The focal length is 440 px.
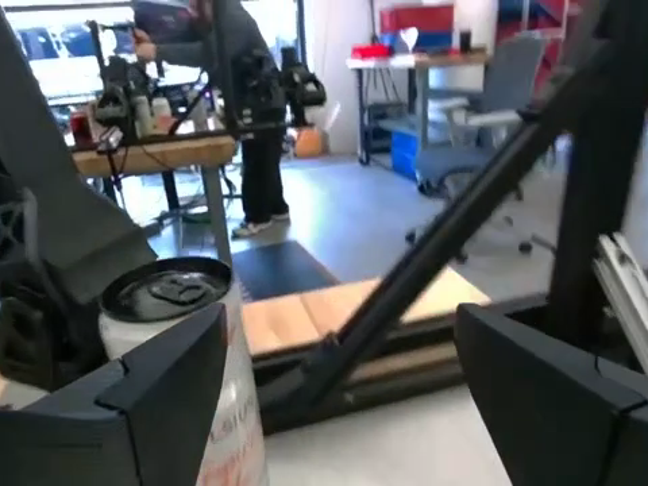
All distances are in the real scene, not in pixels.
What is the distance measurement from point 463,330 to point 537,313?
26.1 centimetres

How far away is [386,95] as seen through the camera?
399.1cm

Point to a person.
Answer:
(262, 169)

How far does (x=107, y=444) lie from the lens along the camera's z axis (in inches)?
2.05

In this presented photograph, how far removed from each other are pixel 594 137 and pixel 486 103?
212.8 centimetres

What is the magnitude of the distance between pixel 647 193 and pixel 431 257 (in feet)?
9.970

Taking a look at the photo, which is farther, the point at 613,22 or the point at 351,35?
the point at 351,35

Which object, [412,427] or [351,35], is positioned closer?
[412,427]

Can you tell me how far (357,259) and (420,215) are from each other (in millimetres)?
714

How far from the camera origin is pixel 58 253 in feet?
0.705

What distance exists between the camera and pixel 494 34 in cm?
401.7

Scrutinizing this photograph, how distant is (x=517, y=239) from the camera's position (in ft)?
7.421

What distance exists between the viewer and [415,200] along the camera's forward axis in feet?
9.426

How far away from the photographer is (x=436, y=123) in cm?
318.3

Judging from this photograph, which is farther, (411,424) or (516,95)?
(516,95)

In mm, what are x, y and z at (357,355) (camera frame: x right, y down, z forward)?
(19, 67, 260)

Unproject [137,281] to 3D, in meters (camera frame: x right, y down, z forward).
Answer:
(-0.076, 0.016, 0.173)

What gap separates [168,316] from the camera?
0.512ft
